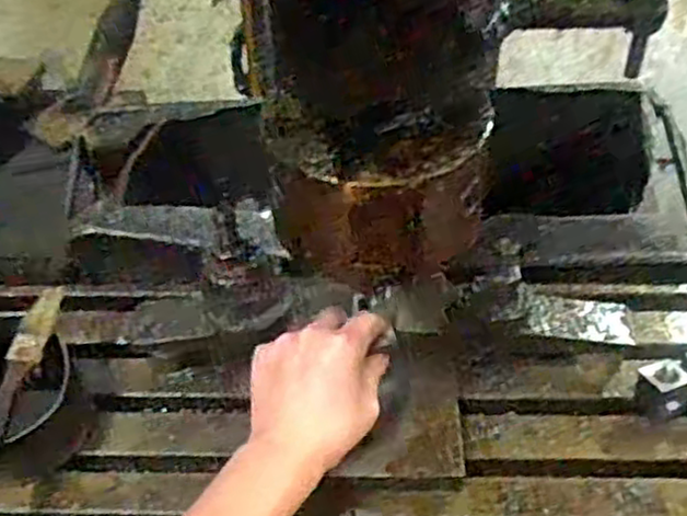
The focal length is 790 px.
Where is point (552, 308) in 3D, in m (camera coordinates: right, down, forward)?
(0.146, 0.038, 0.555)

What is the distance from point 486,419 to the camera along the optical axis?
53.7cm

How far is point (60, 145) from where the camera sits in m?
1.54

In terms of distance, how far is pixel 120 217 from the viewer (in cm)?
67.4

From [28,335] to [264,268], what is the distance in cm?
16.5

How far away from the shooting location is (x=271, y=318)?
1.804 ft

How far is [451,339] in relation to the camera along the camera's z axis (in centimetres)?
56.1

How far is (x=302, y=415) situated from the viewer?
0.43 meters

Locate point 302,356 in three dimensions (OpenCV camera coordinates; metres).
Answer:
(-0.024, 0.059, 0.457)

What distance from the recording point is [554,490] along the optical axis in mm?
498

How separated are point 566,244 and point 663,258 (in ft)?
0.26

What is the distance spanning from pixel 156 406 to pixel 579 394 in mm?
304

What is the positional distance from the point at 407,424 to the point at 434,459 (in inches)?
1.20

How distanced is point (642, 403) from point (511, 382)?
0.09 meters

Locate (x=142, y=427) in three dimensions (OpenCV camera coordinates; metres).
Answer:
(-0.145, 0.124, 0.557)

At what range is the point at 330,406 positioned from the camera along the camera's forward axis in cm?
45.1

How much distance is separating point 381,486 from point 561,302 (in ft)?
0.60

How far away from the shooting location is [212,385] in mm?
584
